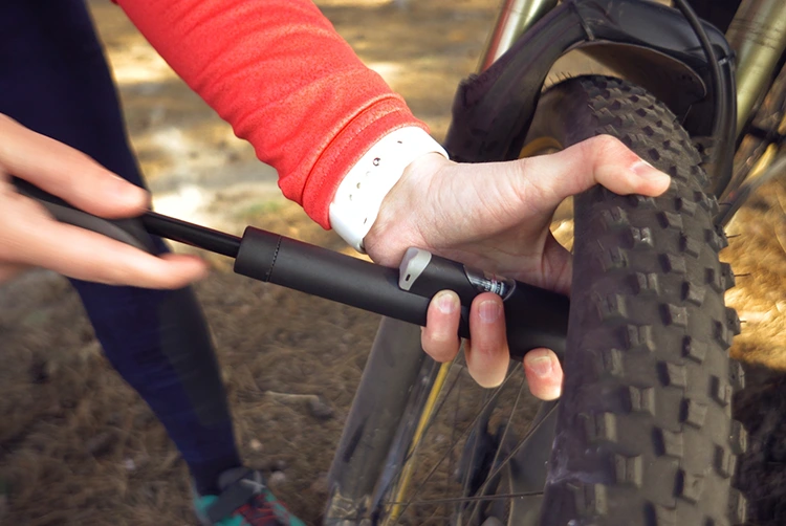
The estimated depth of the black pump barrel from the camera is 48.1 cm.
